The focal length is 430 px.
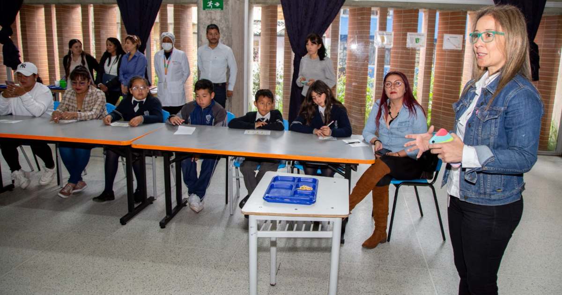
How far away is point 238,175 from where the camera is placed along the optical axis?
3650 millimetres

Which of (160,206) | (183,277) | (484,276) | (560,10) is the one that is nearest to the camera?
(484,276)

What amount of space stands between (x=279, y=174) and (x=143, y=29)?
14.1 ft

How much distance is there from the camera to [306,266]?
2.77m

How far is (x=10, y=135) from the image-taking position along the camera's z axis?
329 cm

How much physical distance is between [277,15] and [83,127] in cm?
301

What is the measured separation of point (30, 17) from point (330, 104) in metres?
5.35

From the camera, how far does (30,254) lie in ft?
9.37

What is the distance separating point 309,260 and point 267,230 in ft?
2.84

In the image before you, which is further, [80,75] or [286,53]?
[286,53]

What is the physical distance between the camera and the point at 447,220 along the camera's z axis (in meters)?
3.63

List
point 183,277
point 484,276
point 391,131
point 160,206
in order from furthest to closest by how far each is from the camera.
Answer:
point 160,206 → point 391,131 → point 183,277 → point 484,276

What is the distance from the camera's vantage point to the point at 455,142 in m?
1.43

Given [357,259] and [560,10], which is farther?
[560,10]

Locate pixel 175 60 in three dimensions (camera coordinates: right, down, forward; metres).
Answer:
(-1.24, -1.03, 5.10)

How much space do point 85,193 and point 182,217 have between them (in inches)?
44.4

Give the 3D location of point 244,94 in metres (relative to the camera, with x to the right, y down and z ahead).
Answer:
(-0.50, -0.71, 5.85)

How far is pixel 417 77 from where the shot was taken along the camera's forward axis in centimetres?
571

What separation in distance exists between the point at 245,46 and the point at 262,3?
58 centimetres

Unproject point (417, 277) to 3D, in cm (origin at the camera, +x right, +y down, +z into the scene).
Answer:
(85, 81, 268)

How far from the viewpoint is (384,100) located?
319cm

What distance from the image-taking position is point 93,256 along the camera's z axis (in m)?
2.85
